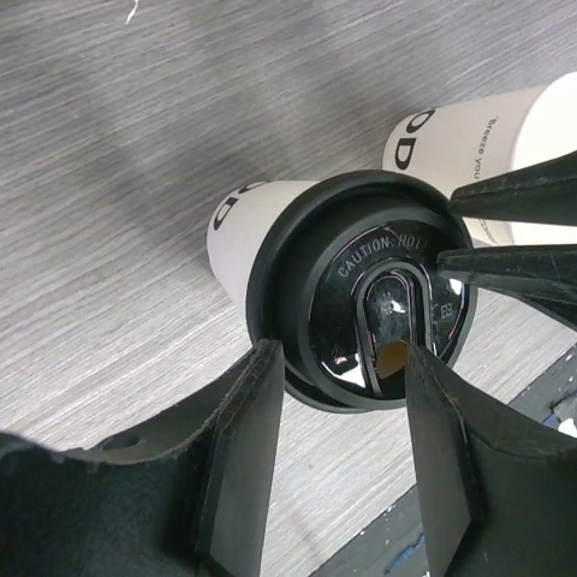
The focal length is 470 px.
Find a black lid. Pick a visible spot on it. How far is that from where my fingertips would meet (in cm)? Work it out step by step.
Where the fingertips would meet: at (342, 349), depth ≈ 14.9 cm
Black lid: at (345, 281), depth ≈ 14.8 cm
Ahead = object depth - fingertip depth = 14.8 - 14.9 = -0.1 cm
Right of the fingertips ≈ 0.1 cm
Down from the fingertips ≈ -2.1 cm
Straight-line distance = sqrt(ahead^2 + right^2 + down^2) = sqrt((-0.1)^2 + 0.1^2 + (-2.1)^2) = 2.1 cm
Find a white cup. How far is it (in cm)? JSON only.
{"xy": [452, 147], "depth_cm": 22.7}
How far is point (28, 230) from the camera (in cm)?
20.2
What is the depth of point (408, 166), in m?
0.261
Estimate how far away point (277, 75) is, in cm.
24.0
